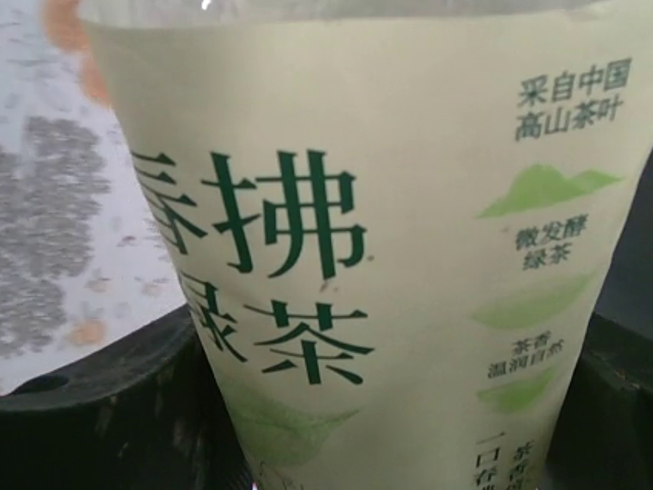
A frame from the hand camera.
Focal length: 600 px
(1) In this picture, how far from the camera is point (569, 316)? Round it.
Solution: 7cm.
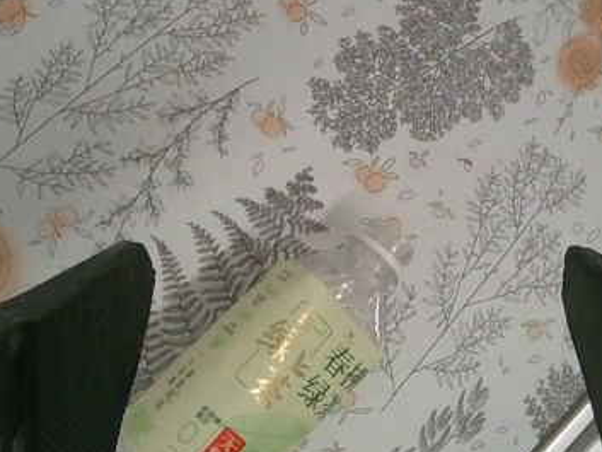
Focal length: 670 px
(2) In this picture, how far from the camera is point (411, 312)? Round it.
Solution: 34cm.
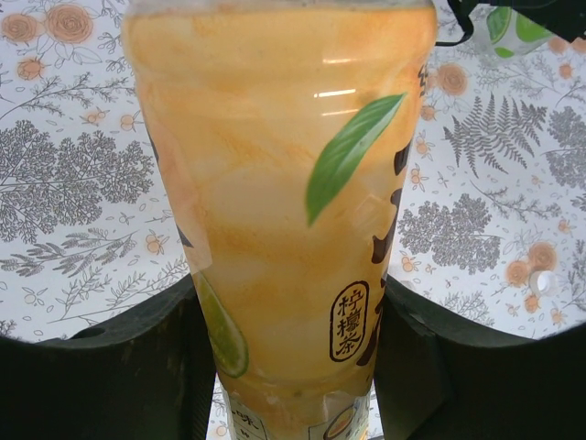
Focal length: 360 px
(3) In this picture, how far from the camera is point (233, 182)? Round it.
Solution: 7cm.
